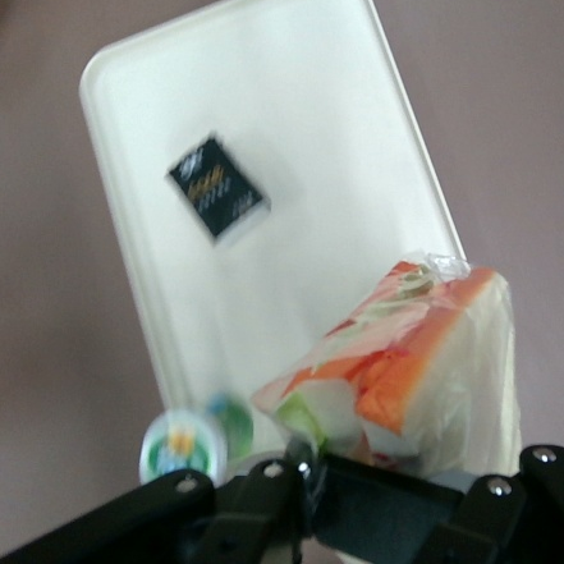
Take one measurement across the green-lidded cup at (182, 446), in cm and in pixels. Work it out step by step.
Physical size ≈ 5.9 cm
Endpoints: (142, 446), (228, 446)
Apparent size = 228 - 142 = 86 px
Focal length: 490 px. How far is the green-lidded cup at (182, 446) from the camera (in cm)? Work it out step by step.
Depth = focal length * physical size / apparent size = 490 * 5.9 / 86 = 33.6 cm
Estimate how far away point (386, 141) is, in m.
0.409
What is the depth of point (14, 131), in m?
0.450
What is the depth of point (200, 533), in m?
0.081
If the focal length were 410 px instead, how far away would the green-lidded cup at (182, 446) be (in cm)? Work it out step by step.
Depth = focal length * physical size / apparent size = 410 * 5.9 / 86 = 28.1 cm
